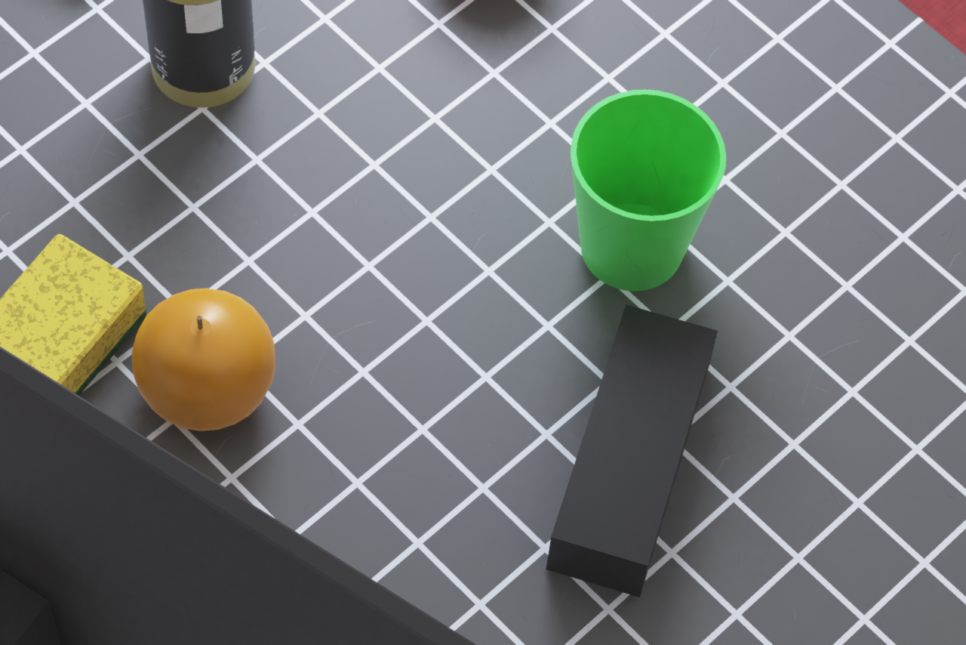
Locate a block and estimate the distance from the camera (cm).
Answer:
(631, 451), 130.2 cm

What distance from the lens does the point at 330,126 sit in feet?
4.72

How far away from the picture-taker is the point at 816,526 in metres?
1.33

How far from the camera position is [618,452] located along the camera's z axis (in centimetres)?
130.2

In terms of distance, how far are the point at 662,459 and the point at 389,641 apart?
510mm

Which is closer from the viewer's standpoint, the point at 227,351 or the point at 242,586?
the point at 242,586

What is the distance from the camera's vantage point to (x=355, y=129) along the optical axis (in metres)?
1.44

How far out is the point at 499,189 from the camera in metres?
1.42

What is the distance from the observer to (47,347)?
52.19 inches

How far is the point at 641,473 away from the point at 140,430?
26.4 centimetres

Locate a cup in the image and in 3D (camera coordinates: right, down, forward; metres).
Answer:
(643,177), at (0.087, -0.079, 1.399)

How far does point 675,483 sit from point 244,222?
27.8cm

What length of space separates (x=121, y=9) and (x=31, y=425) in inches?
26.06

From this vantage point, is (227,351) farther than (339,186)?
No

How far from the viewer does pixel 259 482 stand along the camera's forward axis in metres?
1.33

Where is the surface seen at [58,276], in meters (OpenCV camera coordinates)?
(-0.223, -0.024, 1.347)

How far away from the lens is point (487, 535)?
132.0 cm

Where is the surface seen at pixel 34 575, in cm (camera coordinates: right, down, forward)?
(-17.2, 9.7, 98.3)

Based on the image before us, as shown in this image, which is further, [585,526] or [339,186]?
[339,186]
